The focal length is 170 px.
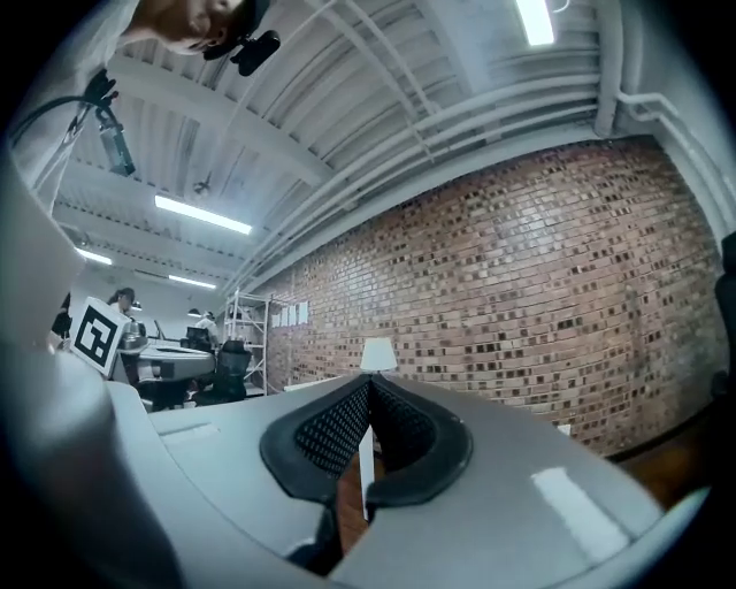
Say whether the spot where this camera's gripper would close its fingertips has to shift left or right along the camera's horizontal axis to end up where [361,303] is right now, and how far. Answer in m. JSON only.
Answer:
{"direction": "left", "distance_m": 0.075}

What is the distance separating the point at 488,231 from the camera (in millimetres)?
1084

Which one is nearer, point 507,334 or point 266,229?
point 507,334

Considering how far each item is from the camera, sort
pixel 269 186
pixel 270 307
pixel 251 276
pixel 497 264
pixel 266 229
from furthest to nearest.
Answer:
1. pixel 251 276
2. pixel 270 307
3. pixel 266 229
4. pixel 269 186
5. pixel 497 264

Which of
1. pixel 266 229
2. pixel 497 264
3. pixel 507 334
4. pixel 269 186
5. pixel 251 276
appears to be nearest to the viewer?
pixel 507 334

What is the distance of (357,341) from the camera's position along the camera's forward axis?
63.47 inches

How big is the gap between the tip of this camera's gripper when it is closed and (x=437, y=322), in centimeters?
121.2

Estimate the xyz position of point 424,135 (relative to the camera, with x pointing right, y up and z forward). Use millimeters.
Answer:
(480, 1363, 1187)

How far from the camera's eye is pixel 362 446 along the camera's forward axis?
2.233ft

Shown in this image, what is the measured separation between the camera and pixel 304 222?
6.602ft

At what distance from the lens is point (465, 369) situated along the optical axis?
1013 millimetres

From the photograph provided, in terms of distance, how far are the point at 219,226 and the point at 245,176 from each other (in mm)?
1400

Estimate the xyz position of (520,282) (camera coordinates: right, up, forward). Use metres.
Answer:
(0.958, 0.052, 0.908)

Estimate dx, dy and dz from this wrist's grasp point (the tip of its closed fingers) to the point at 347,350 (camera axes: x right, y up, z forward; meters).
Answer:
(-0.213, -0.538, 1.553)

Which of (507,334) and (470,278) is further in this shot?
(470,278)

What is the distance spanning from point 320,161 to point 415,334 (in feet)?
6.54

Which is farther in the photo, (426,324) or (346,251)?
(346,251)

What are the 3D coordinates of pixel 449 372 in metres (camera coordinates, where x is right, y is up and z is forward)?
(0.543, -0.562, 1.075)

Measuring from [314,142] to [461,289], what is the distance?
1957 millimetres

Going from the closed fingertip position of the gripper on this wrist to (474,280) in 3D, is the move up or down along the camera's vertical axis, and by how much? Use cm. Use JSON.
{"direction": "up", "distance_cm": 12.5}

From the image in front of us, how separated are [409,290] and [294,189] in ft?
6.35

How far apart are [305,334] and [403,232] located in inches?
66.75

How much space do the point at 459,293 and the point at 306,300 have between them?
1866 millimetres

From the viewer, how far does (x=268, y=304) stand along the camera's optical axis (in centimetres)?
303.7

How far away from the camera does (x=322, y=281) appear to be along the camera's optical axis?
2.12 m

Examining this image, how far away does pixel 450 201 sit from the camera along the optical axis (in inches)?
51.33

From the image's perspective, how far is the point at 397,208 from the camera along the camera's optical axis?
1632 mm
